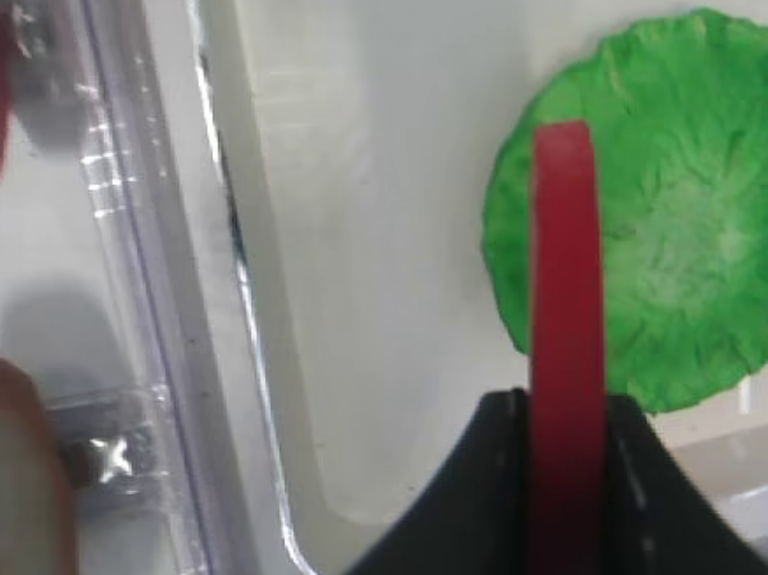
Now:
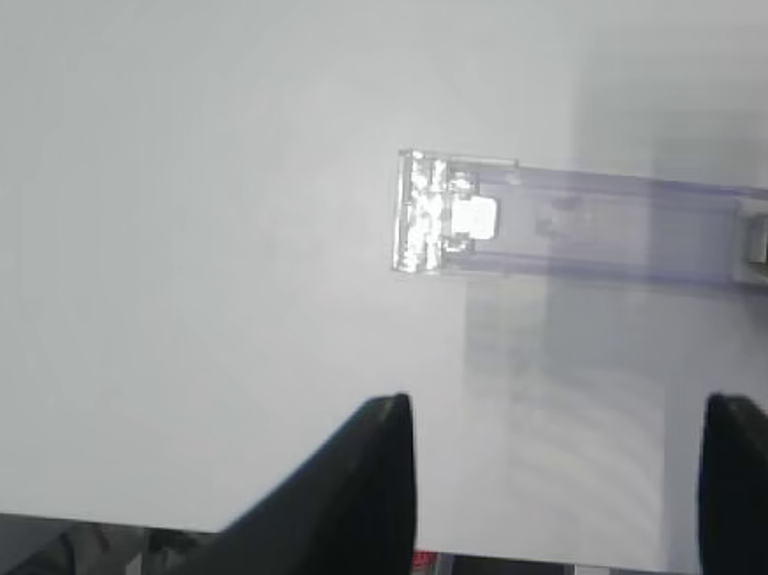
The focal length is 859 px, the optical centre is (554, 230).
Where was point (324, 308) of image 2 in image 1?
out of view
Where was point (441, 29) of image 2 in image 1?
out of view
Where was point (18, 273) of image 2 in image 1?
out of view
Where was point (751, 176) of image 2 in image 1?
out of view
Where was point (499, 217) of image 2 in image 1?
out of view
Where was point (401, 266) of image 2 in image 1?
out of view
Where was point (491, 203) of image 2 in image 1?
out of view
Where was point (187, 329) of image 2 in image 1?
out of view
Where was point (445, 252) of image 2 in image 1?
out of view
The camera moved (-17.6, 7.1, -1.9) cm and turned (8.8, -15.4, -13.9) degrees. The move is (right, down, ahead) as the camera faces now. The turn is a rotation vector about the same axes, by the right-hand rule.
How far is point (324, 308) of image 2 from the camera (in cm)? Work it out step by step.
Same point in image 1: out of view, so can't triangulate
Depth by eye ≈ 27.5 cm
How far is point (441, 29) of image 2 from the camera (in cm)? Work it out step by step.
Same point in image 1: out of view, so can't triangulate
Depth by eye ≈ 26.8 cm
